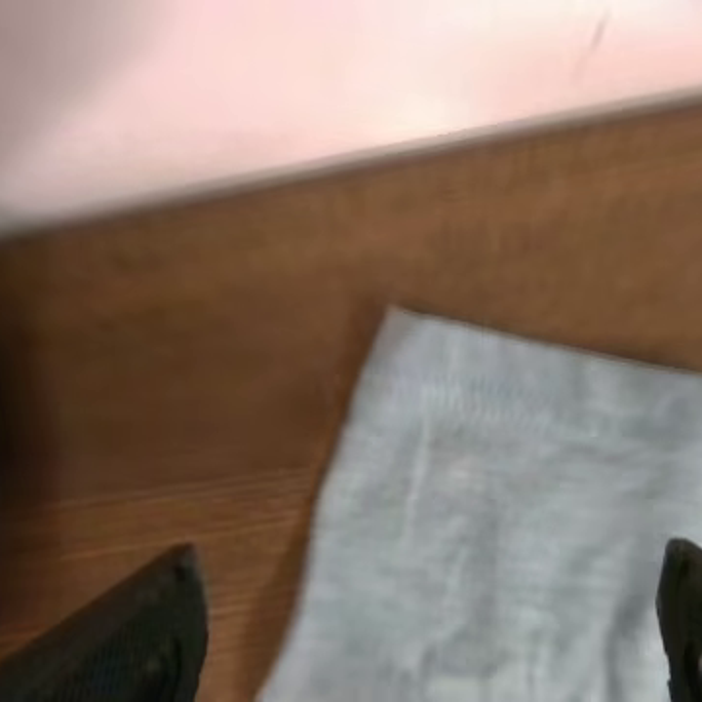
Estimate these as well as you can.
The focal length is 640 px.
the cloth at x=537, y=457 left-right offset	3 cm right
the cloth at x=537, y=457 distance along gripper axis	7 cm
